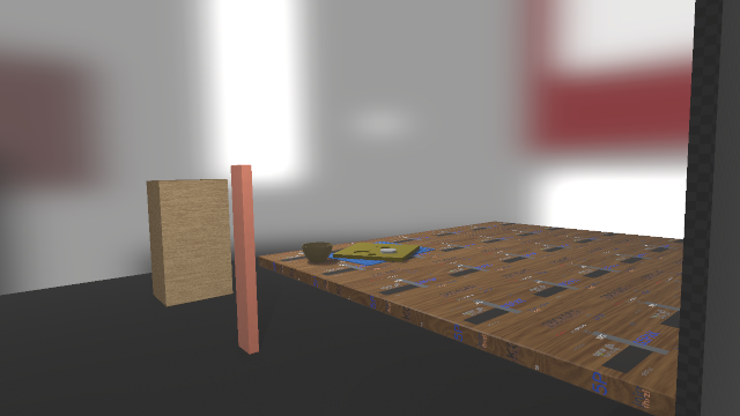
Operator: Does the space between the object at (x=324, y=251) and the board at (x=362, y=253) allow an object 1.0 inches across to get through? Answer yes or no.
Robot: no
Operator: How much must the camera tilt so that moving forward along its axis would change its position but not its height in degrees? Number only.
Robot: 5
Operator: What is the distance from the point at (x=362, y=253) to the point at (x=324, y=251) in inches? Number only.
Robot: 4.9
